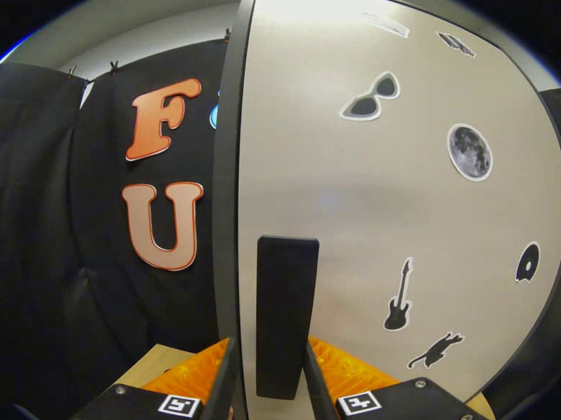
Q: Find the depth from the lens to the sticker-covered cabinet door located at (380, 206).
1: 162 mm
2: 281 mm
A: 1
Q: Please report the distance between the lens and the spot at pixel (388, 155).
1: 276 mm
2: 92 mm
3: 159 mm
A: 3
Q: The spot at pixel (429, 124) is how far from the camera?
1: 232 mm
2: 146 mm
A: 2
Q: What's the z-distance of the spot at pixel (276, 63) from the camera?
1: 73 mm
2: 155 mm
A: 2
